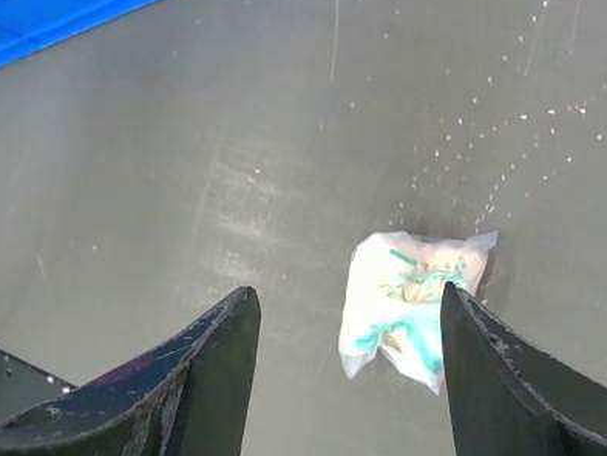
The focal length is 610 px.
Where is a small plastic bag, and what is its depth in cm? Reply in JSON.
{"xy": [400, 269], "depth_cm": 34.3}
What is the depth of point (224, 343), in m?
0.109
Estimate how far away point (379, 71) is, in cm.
38.6
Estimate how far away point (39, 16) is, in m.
0.423
